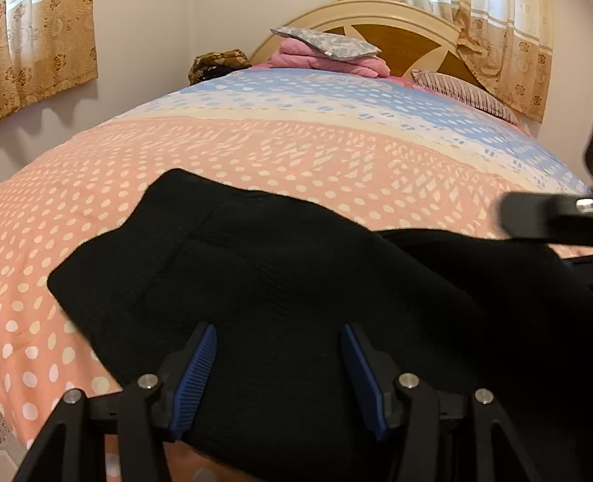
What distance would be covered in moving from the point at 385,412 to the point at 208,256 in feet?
0.355

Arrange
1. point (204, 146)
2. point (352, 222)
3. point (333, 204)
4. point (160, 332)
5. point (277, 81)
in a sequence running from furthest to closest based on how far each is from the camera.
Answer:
point (277, 81) → point (204, 146) → point (333, 204) → point (352, 222) → point (160, 332)

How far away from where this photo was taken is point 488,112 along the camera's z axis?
987mm

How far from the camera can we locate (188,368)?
7.5 cm

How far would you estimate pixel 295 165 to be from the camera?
23.7 centimetres

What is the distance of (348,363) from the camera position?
97 millimetres

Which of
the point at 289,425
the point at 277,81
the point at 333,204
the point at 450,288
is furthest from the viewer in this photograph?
the point at 277,81

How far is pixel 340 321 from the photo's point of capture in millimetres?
116

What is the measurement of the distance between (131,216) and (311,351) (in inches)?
5.64

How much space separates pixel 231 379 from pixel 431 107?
2.506 feet

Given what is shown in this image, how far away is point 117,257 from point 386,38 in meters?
1.650

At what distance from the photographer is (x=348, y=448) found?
0.074 metres

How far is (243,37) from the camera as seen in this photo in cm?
132.5

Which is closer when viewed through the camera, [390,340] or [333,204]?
[390,340]

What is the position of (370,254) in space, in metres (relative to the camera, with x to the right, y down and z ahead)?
(0.039, 0.007, 0.142)

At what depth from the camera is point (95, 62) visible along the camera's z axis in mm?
792

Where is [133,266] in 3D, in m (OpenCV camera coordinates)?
(-0.086, 0.012, 0.127)

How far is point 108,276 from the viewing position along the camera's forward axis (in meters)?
0.120

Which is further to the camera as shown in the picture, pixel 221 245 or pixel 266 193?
pixel 266 193

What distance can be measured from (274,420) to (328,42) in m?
1.269

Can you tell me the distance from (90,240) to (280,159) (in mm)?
174

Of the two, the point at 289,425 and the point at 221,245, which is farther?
the point at 221,245

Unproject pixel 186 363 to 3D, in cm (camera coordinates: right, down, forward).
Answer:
(-3.6, 4.0, 7.8)
